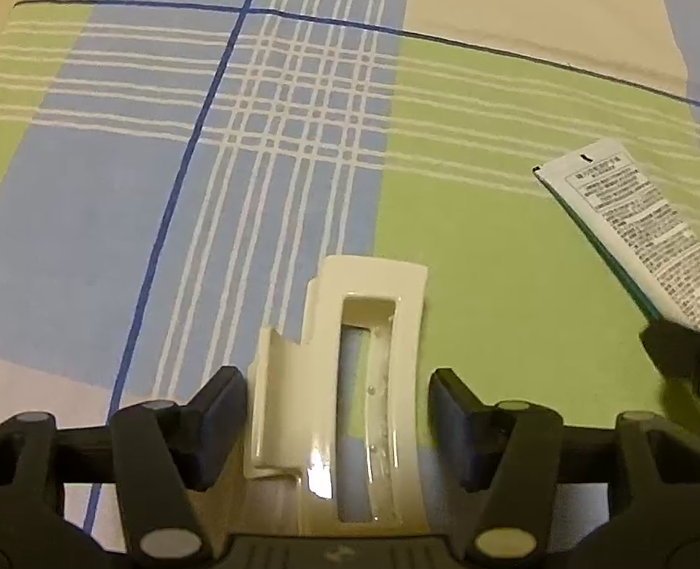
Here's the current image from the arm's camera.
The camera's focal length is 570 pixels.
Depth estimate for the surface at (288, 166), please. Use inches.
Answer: 8.3 inches.
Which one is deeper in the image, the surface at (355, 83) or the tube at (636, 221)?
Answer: The surface at (355, 83).
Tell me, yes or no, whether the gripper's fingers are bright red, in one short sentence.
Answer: No, the gripper's fingers are black.
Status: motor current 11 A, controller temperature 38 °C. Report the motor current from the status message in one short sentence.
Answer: The motor current is 11 A.
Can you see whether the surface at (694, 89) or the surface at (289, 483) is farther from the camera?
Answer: The surface at (694, 89).
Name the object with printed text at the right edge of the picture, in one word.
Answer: Tube
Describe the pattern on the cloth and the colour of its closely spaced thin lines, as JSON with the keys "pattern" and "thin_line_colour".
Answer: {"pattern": "plaid", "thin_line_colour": "white"}
